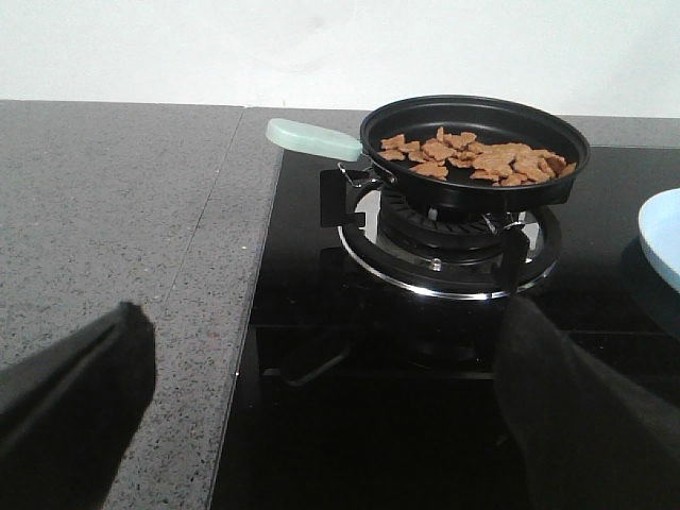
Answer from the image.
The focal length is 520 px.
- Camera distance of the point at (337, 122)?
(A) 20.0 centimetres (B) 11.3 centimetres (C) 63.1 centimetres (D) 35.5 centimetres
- (C) 63.1 centimetres
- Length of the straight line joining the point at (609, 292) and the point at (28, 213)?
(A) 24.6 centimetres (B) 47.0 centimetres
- (B) 47.0 centimetres
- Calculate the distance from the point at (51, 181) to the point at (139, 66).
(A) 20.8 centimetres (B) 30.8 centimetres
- (A) 20.8 centimetres
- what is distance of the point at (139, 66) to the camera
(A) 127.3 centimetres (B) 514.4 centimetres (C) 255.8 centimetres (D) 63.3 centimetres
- (D) 63.3 centimetres
